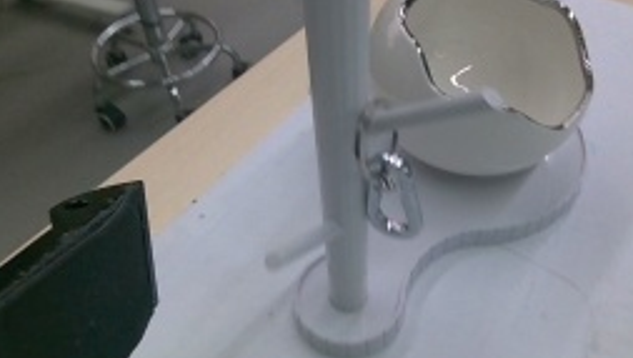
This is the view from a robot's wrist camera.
The distance between the lens and the point at <81, 214> is 7.9 cm.
The distance between the lens and the point at <88, 116> is 140.7 cm.
The distance between the lens and the point at <133, 306> is 8.4 cm.
